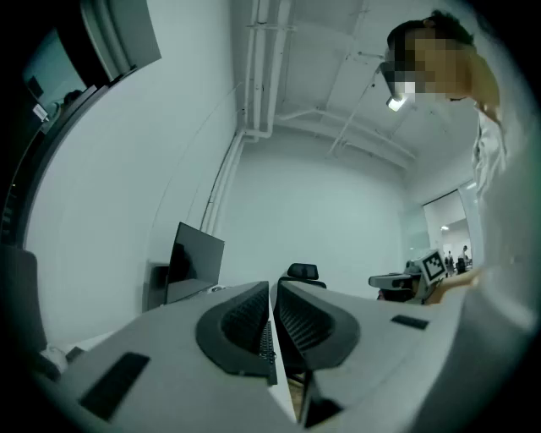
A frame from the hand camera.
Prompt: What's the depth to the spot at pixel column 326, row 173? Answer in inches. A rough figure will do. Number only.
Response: 79

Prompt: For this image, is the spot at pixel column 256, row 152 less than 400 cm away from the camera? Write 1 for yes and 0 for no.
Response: 1

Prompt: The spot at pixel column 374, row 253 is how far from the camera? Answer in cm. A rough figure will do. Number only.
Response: 161

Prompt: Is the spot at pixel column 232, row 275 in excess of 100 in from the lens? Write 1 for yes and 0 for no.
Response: 0

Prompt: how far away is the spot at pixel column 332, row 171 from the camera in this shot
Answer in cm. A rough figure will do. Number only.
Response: 206

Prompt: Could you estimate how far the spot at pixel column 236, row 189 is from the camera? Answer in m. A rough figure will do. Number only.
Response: 1.71

